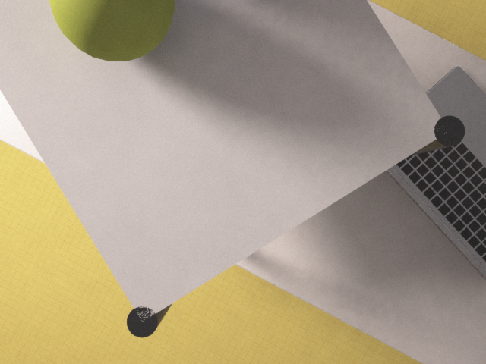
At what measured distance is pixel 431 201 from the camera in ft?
2.75

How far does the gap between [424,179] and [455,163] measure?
6.1cm

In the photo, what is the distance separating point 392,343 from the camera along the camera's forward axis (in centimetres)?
84.5

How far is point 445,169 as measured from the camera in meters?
0.84

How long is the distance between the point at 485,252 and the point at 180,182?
2.439 feet

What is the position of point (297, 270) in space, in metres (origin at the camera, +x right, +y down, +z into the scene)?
(0.096, 0.156, 0.848)

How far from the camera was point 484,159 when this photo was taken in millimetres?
841

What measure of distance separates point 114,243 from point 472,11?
1.74 meters

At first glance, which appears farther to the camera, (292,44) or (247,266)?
(247,266)

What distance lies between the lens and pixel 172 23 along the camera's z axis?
264 millimetres

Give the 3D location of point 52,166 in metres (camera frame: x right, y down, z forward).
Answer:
(-0.104, -0.009, 0.262)

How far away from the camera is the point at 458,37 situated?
64.63 inches

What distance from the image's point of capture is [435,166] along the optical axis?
0.84 m

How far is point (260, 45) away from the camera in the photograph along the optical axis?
26.4 centimetres

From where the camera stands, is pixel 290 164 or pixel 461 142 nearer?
pixel 290 164

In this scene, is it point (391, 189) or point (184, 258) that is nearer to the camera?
point (184, 258)

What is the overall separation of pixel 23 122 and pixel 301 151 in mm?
153

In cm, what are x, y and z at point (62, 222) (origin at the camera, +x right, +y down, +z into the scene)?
(-61.0, 13.8, 162.6)

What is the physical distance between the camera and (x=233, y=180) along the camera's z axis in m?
0.26

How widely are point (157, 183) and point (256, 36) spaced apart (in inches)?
3.84

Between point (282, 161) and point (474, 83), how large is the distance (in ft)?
2.36
